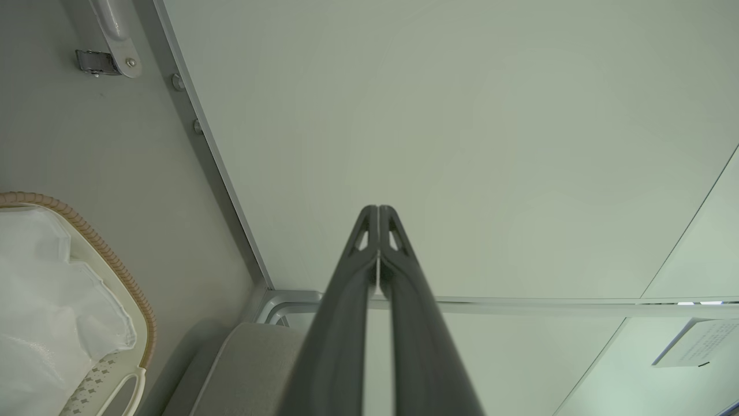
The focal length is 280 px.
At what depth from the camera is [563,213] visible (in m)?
0.632

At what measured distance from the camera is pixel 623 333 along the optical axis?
81.8 centimetres

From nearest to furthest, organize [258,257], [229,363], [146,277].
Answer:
[146,277]
[229,363]
[258,257]

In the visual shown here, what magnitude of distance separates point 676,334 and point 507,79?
0.969 meters

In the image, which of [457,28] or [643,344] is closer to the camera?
[457,28]

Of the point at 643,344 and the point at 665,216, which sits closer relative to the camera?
the point at 665,216

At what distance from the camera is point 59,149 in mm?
393

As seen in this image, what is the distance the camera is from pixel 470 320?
891mm

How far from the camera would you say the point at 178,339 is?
60.8 centimetres

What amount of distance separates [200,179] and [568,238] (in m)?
0.916

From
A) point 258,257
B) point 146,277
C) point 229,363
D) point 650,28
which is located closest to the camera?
point 650,28

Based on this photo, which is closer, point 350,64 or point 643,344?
point 350,64

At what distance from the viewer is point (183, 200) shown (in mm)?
643

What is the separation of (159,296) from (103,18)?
19.78 inches

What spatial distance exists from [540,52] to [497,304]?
688 mm

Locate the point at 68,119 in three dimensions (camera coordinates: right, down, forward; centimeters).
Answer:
(-46.4, -12.2, 40.5)

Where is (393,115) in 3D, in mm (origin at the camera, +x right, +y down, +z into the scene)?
(47, -166, 560)

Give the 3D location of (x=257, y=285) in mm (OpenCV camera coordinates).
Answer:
(-385, 296, 954)

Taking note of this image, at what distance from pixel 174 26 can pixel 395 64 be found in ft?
1.375

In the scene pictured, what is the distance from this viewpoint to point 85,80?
42.9 centimetres

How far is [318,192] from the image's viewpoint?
0.677 m

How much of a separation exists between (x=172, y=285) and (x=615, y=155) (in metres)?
0.962

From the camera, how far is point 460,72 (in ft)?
1.646
